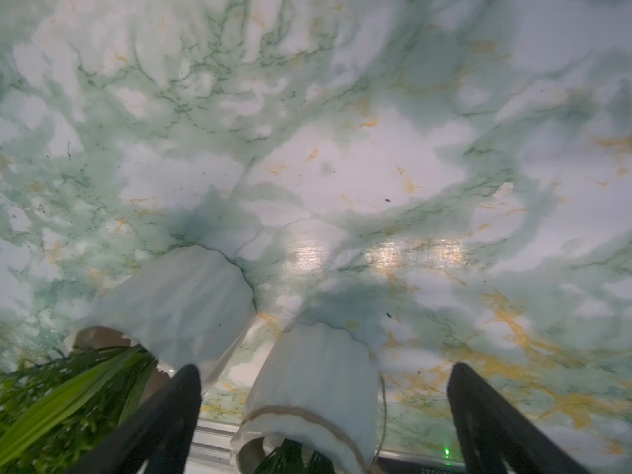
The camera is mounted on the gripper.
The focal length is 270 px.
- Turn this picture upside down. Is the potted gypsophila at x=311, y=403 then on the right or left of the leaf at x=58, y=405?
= left
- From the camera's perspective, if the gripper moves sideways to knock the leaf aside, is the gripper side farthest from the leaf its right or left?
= right
